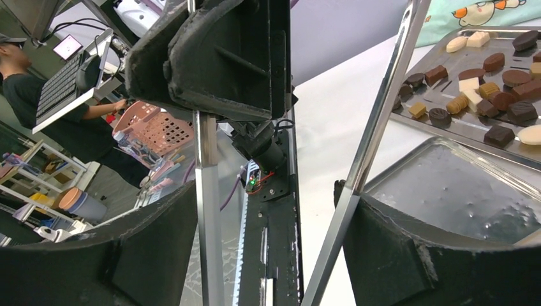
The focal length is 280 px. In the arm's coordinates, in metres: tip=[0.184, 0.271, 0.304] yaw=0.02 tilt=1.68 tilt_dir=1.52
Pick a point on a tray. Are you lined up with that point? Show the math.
Tray: pixel (470, 125)
Going straight down, the gripper lands at: (266, 184)
Error right in the image ≈ 0.194 m
Error up in the image ≈ 0.244 m
Image right, in the arm's axes = (cos(yaw), sin(yaw)) = (cos(0.02), sin(0.02)) = (1.000, 0.020)
Image up, in the arm's axes = (-sin(yaw), cos(yaw)) = (-0.020, 1.000)
Move = error right * image right + error up * image up = 0.194 * (1.000, 0.020) + 0.244 * (-0.020, 1.000) = (0.189, 0.248) m
Goal = tip + move = (0.184, 0.271) + (0.189, 0.248) = (0.373, 0.519) m
Distance to move = sqrt(0.189^2 + 0.248^2) = 0.312 m
Lined up (within 0.02 m)? 0.312 >= 0.02, so no
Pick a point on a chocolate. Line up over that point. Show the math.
Chocolate: pixel (498, 136)
Going straight down, the gripper lands at: (266, 184)
Error right in the image ≈ 0.207 m
Error up in the image ≈ 0.196 m
Image right, in the arm's axes = (cos(yaw), sin(yaw)) = (cos(0.02), sin(0.02)) = (1.000, 0.020)
Image up, in the arm's axes = (-sin(yaw), cos(yaw)) = (-0.020, 1.000)
Move = error right * image right + error up * image up = 0.207 * (1.000, 0.020) + 0.196 * (-0.020, 1.000) = (0.203, 0.200) m
Goal = tip + move = (0.184, 0.271) + (0.203, 0.200) = (0.387, 0.471) m
Distance to move = sqrt(0.203^2 + 0.200^2) = 0.285 m
Lined up before the move (within 0.02 m)? 0.285 >= 0.02, so no
